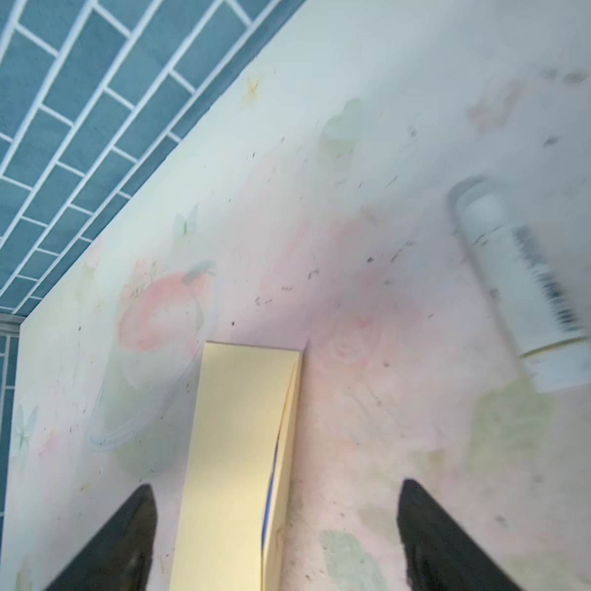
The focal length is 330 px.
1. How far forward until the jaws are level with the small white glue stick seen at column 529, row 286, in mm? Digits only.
75
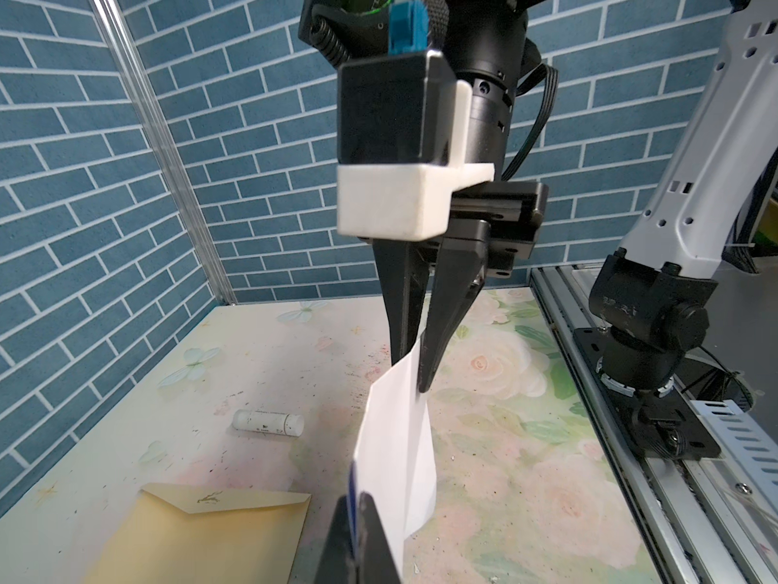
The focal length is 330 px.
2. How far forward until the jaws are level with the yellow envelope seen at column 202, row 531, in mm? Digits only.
162
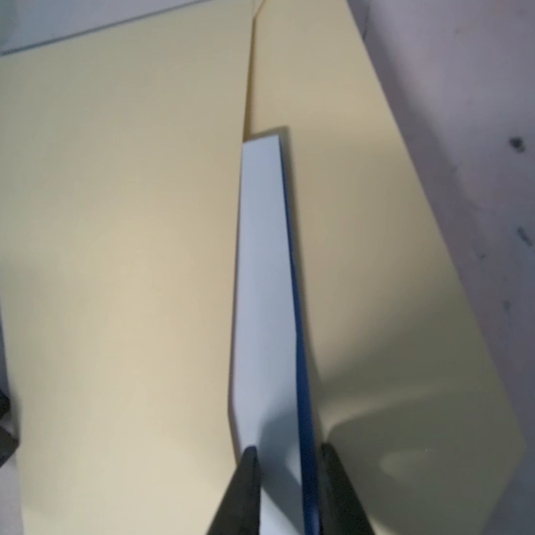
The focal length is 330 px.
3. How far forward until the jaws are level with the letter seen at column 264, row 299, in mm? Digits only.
21
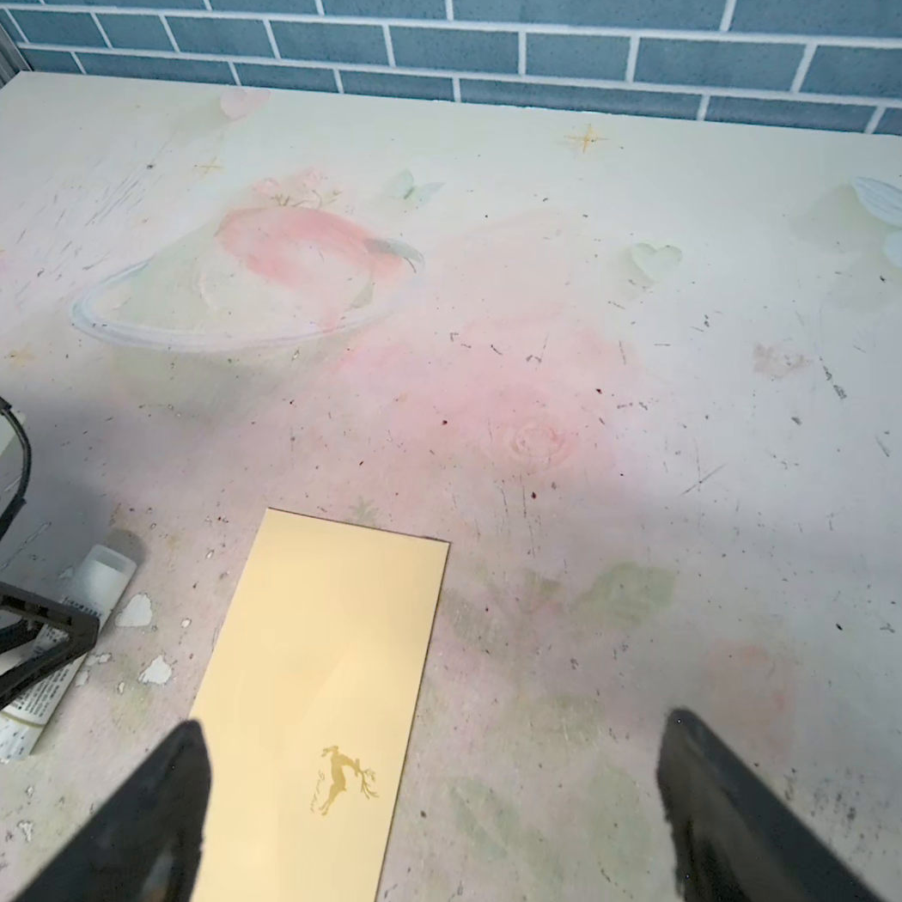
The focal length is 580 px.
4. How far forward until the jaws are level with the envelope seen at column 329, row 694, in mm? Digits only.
136
